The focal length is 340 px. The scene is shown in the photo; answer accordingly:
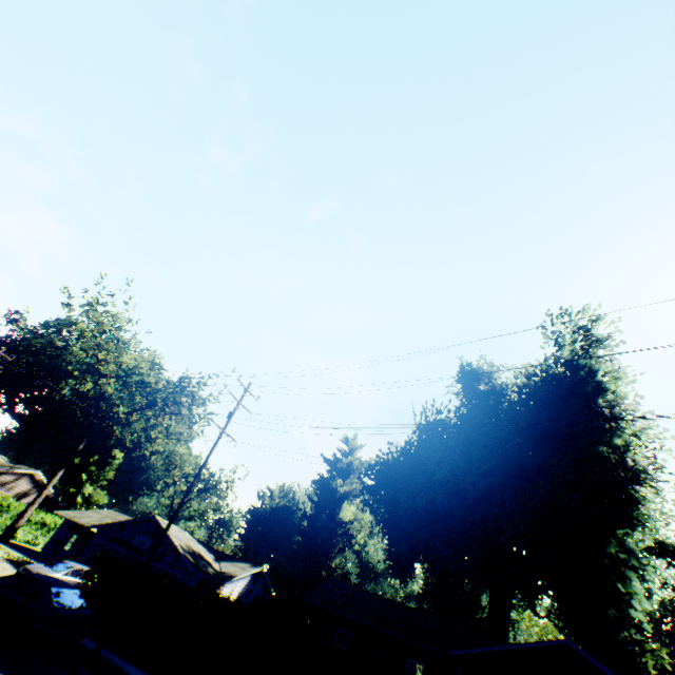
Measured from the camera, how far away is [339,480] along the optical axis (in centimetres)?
4256

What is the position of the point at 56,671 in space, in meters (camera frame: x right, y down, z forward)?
(-8.47, 10.06, 10.17)

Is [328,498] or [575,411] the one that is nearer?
[575,411]

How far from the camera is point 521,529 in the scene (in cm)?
2675

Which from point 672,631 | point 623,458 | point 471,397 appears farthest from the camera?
point 672,631

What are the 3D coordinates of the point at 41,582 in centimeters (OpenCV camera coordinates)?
(-1033, 856, 1178)

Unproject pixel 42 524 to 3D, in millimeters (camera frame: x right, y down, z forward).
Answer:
(-33818, 21477, 38719)

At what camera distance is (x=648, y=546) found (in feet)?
116

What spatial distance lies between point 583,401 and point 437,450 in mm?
11140

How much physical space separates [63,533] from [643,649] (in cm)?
5276

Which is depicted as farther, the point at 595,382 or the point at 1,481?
the point at 1,481

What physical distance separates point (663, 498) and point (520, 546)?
17.0 metres

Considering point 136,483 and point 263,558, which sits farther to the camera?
point 136,483

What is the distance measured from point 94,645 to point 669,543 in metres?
47.7

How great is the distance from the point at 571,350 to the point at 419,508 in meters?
19.1

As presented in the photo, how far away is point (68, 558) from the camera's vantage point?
102 ft

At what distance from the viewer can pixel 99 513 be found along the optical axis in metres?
37.7

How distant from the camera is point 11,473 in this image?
40.7 m

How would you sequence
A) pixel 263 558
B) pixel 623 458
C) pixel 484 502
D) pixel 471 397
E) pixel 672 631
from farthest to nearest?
pixel 263 558
pixel 672 631
pixel 471 397
pixel 484 502
pixel 623 458

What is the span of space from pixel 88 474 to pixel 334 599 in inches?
2193

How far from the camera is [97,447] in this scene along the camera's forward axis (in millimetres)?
62938

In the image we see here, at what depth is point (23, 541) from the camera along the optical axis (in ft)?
126

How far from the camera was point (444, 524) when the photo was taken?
28.3 m
